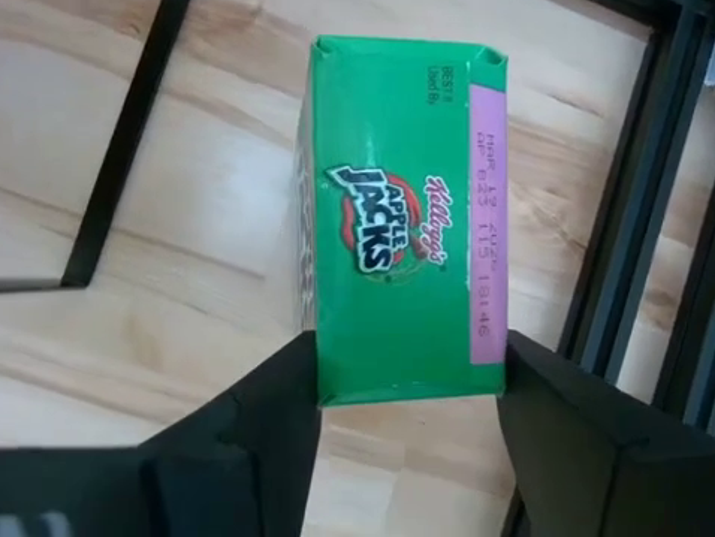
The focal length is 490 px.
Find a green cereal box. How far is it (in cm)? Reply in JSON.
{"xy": [401, 139], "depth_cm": 8.9}
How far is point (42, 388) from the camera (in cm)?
19.8
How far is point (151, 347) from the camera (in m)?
0.204
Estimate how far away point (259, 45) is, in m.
0.211
